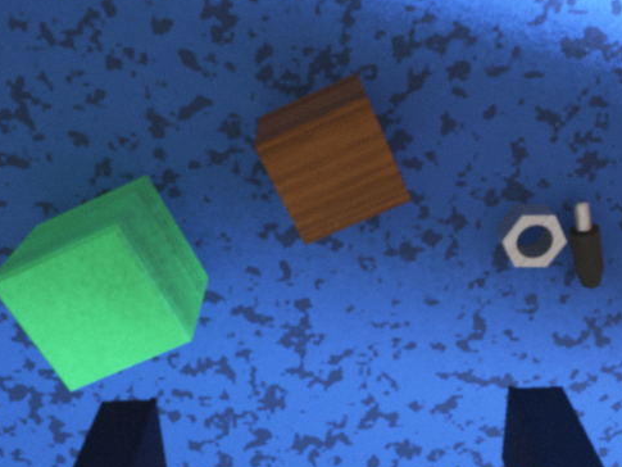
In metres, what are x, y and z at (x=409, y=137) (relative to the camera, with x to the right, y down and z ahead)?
(0.033, -0.032, 0.224)

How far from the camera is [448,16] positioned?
0.21 m

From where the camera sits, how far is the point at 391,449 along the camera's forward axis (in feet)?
0.92

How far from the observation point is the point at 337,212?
19.9cm

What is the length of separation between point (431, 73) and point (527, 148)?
42mm

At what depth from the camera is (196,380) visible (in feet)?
0.86

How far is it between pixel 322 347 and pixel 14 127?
0.431 ft

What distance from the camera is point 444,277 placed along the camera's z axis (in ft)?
0.81

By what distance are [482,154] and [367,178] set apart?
53 mm

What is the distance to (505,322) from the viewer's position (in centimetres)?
25.4

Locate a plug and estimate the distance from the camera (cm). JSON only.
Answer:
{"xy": [586, 245], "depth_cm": 23.0}

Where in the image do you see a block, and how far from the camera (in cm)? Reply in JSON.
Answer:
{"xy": [104, 285], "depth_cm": 19.7}

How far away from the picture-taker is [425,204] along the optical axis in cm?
23.4

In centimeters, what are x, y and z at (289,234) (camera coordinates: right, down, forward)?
(-0.8, 0.0, 23.8)

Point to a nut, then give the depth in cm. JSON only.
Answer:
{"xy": [537, 248], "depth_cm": 23.6}

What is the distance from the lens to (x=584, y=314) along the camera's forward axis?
253 mm
